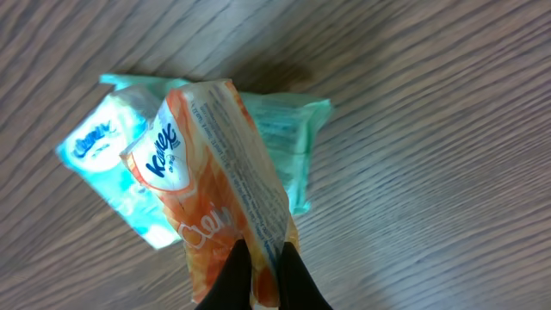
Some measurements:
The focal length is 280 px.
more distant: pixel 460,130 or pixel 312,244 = pixel 312,244
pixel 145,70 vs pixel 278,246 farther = pixel 145,70
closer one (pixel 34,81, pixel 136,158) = pixel 136,158
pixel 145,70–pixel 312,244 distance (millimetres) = 166
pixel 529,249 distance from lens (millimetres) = 210
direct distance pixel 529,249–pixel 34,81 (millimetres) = 359
